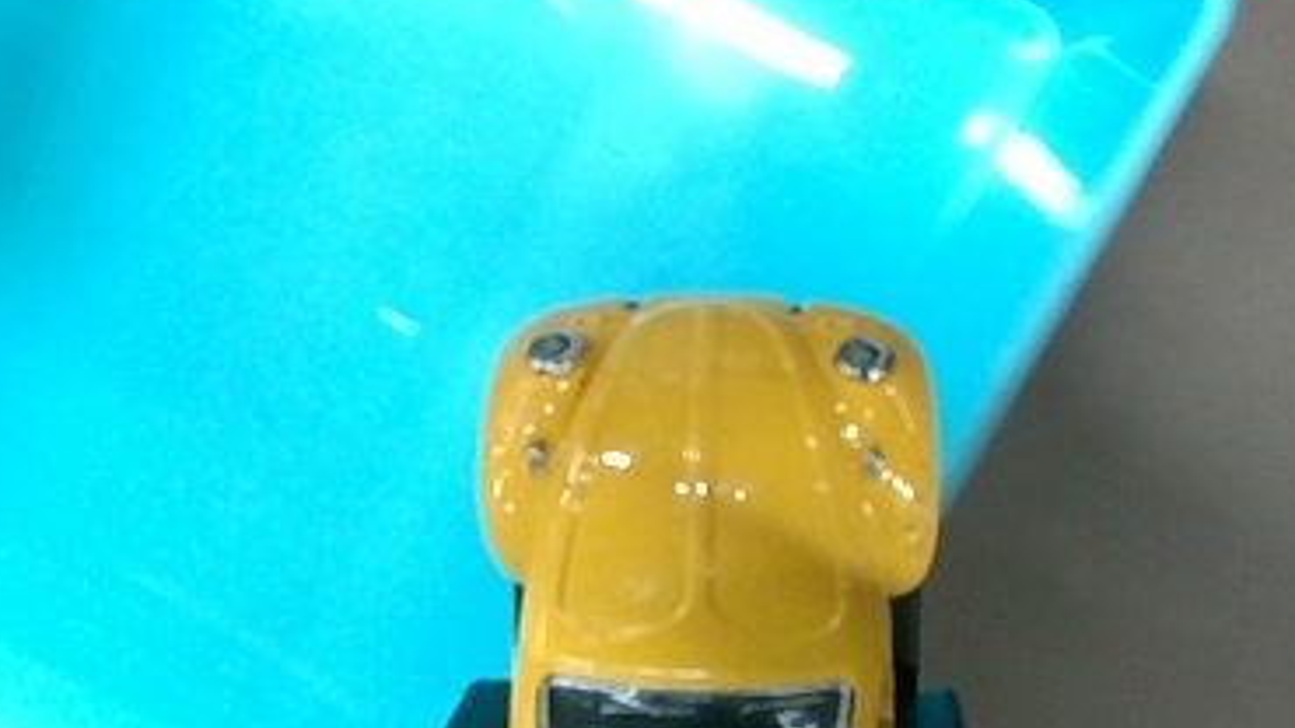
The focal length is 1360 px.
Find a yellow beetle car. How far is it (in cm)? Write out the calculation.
Pixel: (708, 477)
Edges: (512, 710), (894, 710)
Apparent span = 894 - 512 = 382 px
Physical span ≈ 3.8 cm
Depth = focal length × physical span / apparent span = 1360 × 3.8 / 382 = 13.5 cm
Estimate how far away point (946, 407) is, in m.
0.295
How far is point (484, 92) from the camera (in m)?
0.335
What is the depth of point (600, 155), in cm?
33.6
